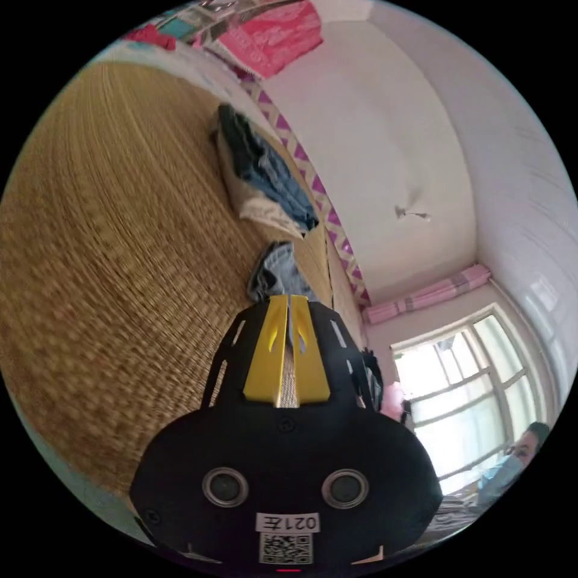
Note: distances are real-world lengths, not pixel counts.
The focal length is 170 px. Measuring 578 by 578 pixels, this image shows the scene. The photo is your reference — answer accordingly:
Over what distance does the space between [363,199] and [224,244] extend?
8.608 ft

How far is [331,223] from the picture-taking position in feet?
8.22

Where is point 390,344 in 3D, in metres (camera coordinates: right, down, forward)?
(1.727, 0.874, 2.603)

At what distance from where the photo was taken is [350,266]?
2.94 meters

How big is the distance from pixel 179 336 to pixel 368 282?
10.958ft

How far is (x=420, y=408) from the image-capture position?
171.8 cm

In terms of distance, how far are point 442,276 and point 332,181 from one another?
2819mm

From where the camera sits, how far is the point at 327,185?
2.17 m

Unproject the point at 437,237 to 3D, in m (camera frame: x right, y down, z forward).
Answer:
(2.564, -0.994, 2.228)

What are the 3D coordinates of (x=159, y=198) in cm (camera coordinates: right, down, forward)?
(-20.8, -15.0, 19.2)

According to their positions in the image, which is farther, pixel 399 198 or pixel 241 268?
pixel 399 198

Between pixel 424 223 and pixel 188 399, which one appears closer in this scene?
pixel 188 399

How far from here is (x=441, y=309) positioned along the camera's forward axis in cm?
242.2

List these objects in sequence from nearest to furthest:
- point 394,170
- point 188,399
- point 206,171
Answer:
point 188,399 < point 206,171 < point 394,170

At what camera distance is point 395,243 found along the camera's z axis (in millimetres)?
2519

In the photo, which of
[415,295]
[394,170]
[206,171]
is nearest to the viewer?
[206,171]

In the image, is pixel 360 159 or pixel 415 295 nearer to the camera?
pixel 360 159

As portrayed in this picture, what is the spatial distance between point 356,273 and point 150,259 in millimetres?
3161

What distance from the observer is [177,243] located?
0.21m

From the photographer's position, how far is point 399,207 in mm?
2139

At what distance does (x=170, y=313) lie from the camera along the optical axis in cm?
17.6

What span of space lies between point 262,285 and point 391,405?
7.184 ft

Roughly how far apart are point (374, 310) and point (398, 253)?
1155 mm
